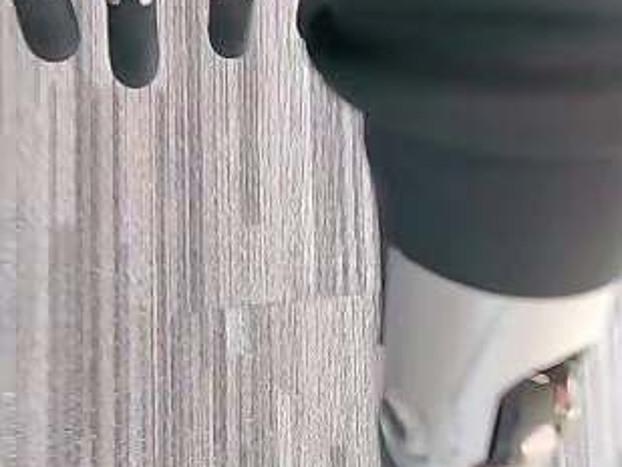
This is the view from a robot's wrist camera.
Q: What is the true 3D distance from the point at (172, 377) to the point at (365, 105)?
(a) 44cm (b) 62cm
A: (b)
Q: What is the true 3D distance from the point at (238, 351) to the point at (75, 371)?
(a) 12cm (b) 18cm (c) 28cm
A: (b)
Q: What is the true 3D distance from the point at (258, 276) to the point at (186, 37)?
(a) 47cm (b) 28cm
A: (b)
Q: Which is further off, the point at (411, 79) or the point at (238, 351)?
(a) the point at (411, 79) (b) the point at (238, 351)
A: (b)
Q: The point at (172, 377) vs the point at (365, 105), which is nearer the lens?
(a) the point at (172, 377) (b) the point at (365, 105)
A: (b)
